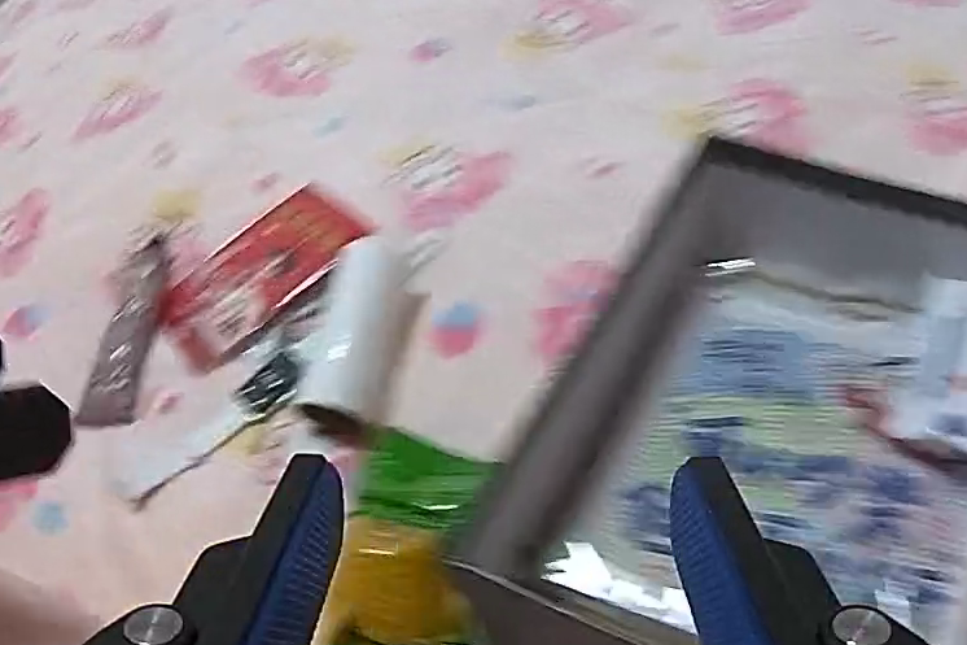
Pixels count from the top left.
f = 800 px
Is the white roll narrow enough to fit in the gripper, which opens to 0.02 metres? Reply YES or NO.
NO
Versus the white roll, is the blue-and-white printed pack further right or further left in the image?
right
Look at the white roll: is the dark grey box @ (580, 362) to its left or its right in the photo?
right
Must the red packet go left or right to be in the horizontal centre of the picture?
right
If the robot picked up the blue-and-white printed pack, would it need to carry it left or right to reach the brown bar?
left
